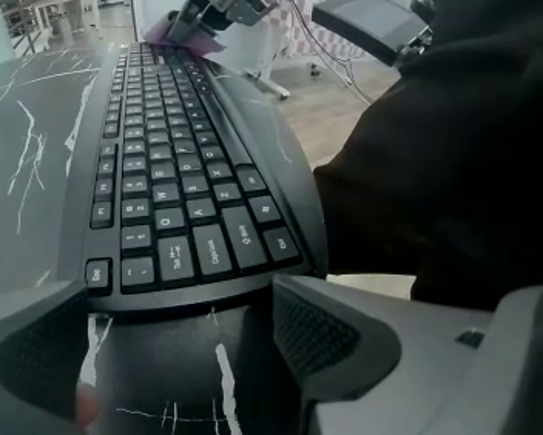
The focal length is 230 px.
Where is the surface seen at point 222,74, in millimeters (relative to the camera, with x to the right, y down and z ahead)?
(-53, -185, 263)

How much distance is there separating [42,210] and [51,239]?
0.030 metres

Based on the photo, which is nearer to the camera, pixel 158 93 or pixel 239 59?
pixel 158 93

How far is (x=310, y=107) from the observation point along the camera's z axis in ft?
5.800

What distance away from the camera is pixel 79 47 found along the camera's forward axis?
0.991 feet

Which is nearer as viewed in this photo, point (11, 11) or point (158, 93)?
point (158, 93)

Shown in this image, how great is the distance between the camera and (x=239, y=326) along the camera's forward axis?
0.398ft

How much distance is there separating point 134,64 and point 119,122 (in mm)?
153

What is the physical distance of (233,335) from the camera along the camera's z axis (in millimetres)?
118

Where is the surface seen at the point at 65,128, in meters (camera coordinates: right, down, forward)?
(-0.203, -0.086, 0.160)

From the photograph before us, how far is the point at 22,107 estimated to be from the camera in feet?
0.520

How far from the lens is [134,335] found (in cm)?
10.0

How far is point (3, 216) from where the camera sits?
97mm

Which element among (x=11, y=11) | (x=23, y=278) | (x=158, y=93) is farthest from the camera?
(x=11, y=11)

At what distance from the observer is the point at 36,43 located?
5.375 feet

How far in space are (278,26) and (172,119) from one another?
136.5cm

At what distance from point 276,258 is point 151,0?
1965mm

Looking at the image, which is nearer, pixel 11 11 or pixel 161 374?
pixel 161 374

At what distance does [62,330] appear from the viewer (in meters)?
0.052

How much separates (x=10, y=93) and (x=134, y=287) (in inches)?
15.48

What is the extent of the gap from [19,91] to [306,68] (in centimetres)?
270.6

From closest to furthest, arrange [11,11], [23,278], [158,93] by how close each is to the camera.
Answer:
1. [23,278]
2. [158,93]
3. [11,11]

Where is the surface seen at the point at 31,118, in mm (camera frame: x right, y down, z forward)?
(-268, -108, 154)
